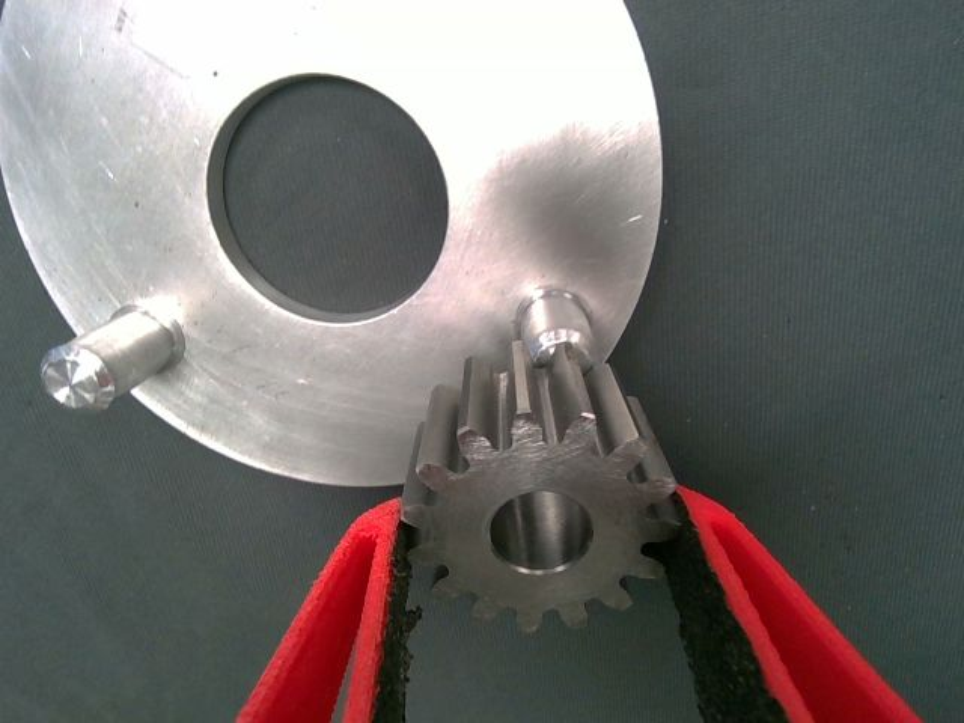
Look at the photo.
[request] width of the planetary gear @ (539, 482) (centimeters)? Roughly is fine.
[reply] 4
[request] Which of the disc @ (125, 97) or the planetary gear @ (539, 482) is the shorter distance from the camera?
[reply] planetary gear
